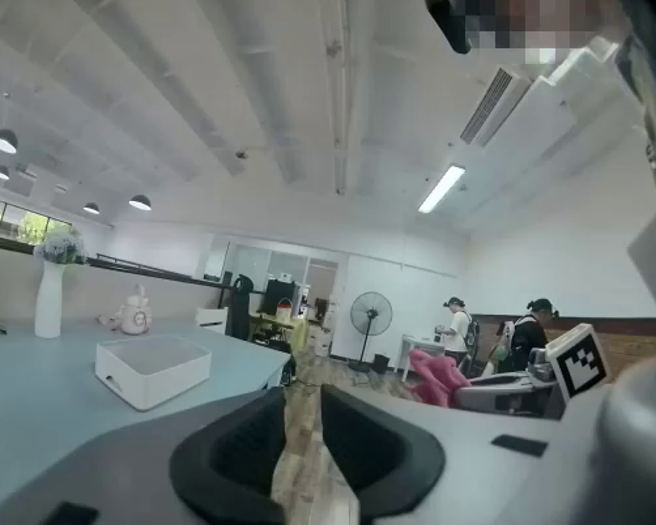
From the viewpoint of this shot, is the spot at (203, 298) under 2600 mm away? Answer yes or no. Yes.
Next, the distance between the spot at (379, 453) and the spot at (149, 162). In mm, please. It's about 5839 mm.
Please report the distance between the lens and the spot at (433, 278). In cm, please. 394.9 cm from the camera.
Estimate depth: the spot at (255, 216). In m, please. Depth: 4.136 m.
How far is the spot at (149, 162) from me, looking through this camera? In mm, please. Estimated at 3334 mm.
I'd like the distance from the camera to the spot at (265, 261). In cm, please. Close to 554.6 cm.
